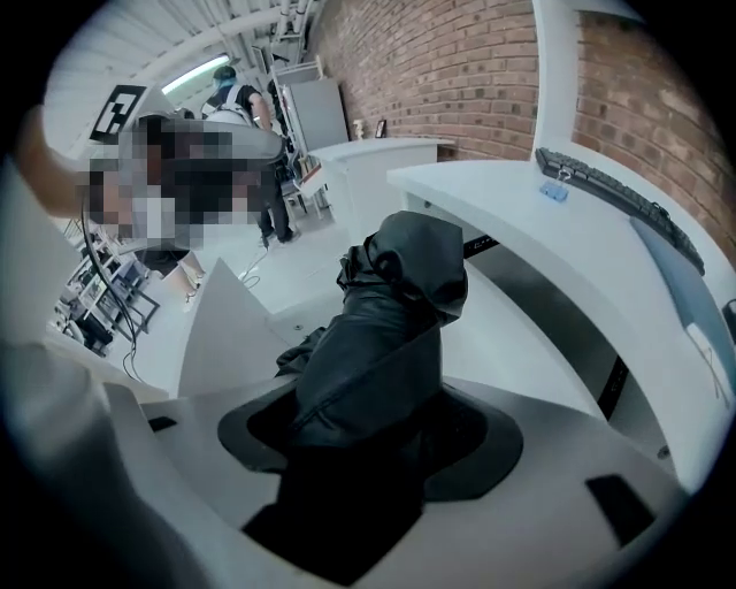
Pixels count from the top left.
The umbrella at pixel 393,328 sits 0.09 meters from the camera.
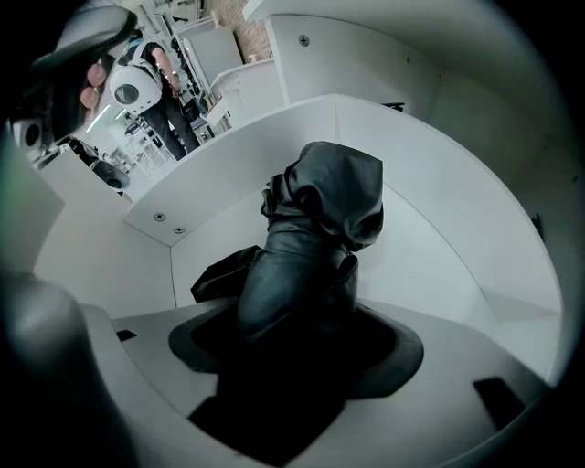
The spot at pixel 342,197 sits 0.10 meters from the camera.
